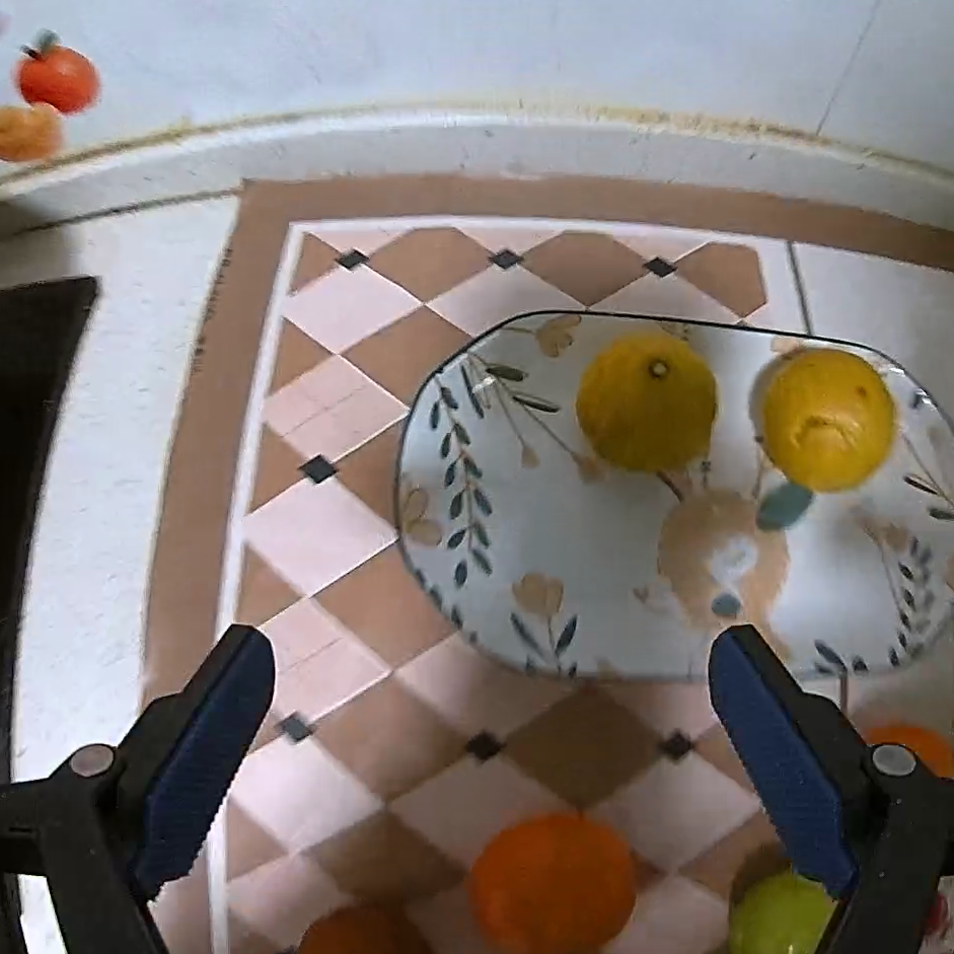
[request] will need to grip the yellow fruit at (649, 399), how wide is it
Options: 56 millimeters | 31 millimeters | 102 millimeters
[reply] 56 millimeters
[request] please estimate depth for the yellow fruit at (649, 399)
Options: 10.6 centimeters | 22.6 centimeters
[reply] 22.6 centimeters
